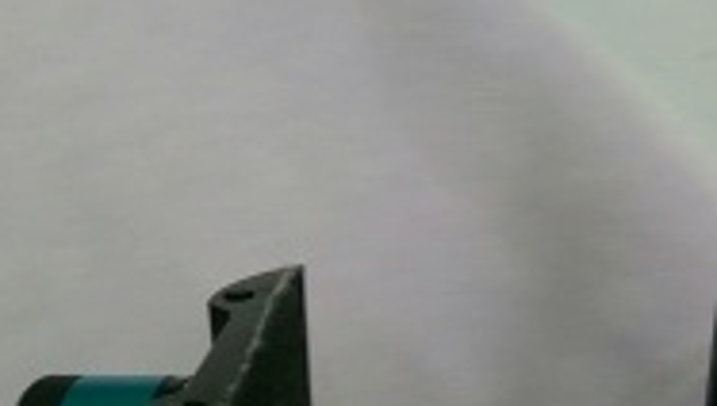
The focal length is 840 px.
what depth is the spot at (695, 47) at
7.1 inches.
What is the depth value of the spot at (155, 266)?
7.0 inches.
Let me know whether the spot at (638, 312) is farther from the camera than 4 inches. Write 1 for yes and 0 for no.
1
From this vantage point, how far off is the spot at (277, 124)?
7.6 inches.
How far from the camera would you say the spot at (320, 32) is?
8.2 inches.
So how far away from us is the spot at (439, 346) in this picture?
6.1 inches.
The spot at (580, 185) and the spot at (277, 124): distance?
2.7 inches.
